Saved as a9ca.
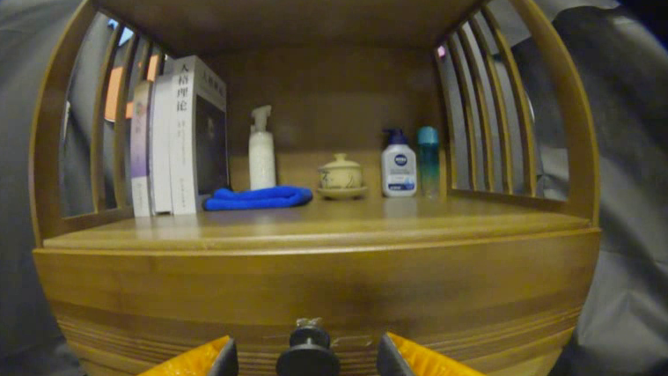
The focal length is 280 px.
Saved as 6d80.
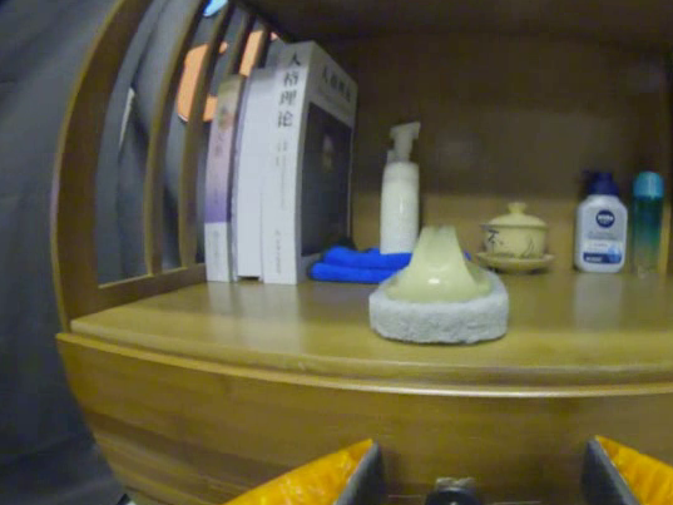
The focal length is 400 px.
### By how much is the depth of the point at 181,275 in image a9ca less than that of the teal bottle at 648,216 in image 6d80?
195 mm.

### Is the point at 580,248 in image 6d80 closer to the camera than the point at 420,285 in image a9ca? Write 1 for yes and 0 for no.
0

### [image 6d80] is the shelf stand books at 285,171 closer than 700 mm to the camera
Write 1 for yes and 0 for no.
1

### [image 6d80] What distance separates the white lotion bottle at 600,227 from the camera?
382 mm.

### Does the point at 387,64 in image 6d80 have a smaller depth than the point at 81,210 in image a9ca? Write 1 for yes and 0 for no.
1

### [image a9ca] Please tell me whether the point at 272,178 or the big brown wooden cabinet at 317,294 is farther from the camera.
The point at 272,178.

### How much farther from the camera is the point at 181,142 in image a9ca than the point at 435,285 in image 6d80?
159 mm.

